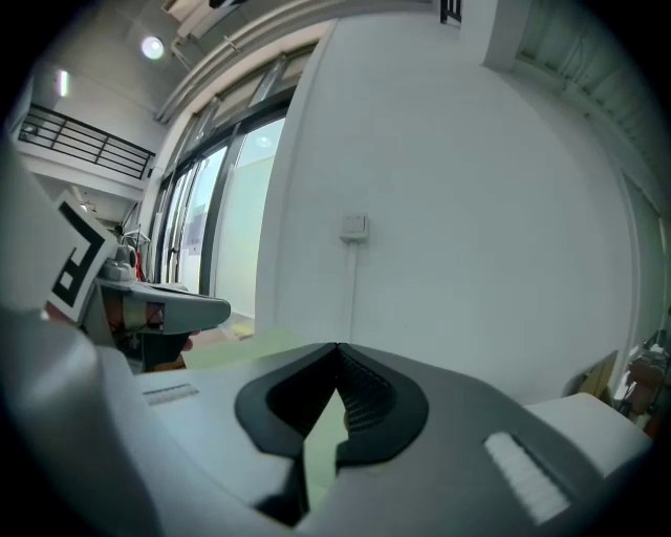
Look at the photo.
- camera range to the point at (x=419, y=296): 42.6 centimeters
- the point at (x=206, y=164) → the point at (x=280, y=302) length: 214.1 centimeters
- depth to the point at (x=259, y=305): 56.3 centimeters
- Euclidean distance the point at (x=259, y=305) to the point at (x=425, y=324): 57.6 centimeters
